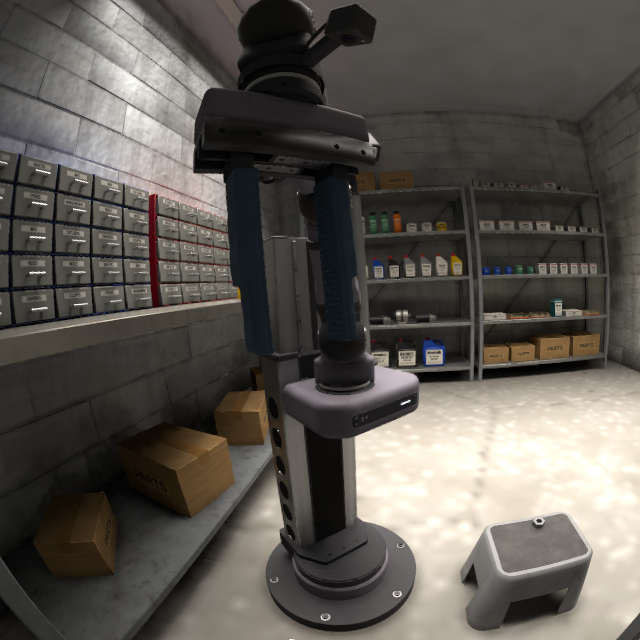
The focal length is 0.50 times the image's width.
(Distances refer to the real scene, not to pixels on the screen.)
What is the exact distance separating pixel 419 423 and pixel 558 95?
3.428 m

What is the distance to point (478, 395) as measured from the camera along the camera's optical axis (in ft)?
7.420

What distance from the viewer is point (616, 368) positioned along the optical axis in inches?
86.12

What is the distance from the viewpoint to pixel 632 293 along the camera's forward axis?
2.045 meters

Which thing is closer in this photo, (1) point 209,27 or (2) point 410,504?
(2) point 410,504

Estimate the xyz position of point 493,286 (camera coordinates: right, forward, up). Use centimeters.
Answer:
(175.9, 287.3, 34.0)

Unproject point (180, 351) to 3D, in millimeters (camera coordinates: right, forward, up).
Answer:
(-756, 1599, -171)

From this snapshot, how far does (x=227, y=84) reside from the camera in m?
2.018

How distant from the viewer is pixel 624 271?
2.146 metres

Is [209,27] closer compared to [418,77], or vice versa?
[209,27]

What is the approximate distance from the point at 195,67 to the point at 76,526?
2508 mm

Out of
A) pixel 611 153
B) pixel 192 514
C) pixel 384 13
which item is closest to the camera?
pixel 192 514

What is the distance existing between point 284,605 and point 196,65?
111.28 inches

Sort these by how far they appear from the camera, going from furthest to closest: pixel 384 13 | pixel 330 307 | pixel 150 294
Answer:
pixel 384 13, pixel 150 294, pixel 330 307

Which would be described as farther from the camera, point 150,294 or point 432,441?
point 432,441

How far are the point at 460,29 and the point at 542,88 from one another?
1.241m

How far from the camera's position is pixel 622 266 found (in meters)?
2.171

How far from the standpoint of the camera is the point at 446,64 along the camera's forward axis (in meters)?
1.925

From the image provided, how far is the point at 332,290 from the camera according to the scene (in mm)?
227

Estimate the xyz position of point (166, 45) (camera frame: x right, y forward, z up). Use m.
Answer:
(-0.920, 1.231, 1.646)

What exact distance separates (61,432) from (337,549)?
1012mm

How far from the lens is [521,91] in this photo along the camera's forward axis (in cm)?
209.5

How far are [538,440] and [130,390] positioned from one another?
83.69 inches
